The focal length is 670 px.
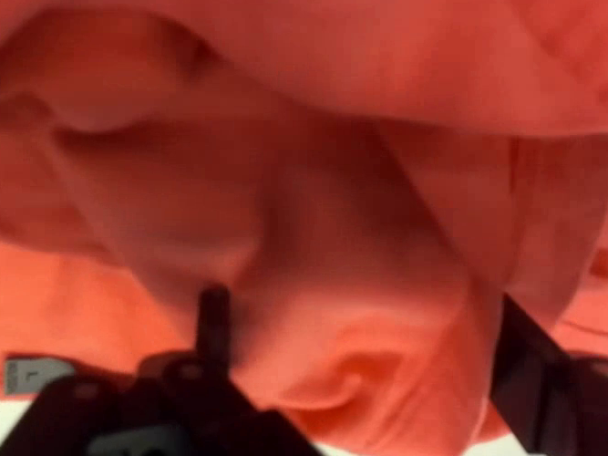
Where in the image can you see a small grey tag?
(33, 374)

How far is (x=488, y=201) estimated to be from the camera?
0.149m

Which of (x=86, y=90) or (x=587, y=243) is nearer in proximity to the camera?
(x=86, y=90)

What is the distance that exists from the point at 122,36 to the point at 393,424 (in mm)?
116

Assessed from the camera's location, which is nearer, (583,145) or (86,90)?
(86,90)

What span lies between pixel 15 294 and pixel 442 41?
0.414ft

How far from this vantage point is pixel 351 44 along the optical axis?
0.109 metres

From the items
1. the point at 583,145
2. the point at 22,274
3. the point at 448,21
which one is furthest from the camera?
the point at 22,274

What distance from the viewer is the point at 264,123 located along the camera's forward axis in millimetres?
139

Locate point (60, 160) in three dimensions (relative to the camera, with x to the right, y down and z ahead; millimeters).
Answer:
(-48, -13, 129)

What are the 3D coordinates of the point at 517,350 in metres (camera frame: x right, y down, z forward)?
(0.044, 0.026, 0.146)

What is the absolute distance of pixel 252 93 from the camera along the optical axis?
0.442 ft

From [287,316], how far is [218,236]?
0.024m

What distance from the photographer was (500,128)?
0.413 ft

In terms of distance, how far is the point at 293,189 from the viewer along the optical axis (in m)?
0.143

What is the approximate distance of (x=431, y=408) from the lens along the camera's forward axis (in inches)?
6.79

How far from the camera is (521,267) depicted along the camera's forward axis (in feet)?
0.513

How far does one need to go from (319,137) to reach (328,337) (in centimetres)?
4.6
